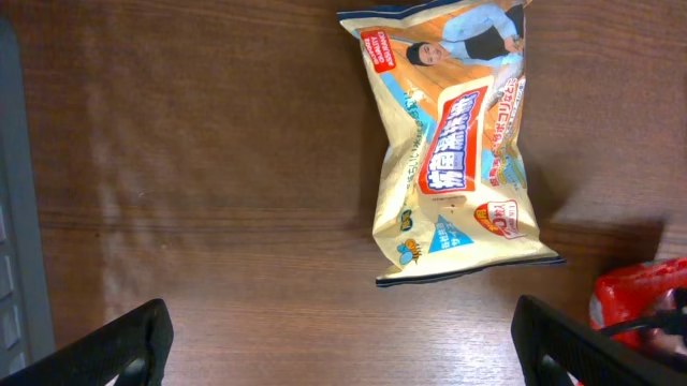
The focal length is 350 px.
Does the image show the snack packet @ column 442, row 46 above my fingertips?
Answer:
yes
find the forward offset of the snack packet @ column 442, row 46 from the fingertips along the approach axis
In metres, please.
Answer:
approx. 0.173 m
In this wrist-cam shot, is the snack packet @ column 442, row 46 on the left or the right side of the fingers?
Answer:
right
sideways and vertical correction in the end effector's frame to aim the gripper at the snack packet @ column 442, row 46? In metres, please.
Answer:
right by 0.064 m, then up by 0.059 m
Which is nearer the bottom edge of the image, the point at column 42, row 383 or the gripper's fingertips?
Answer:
the point at column 42, row 383
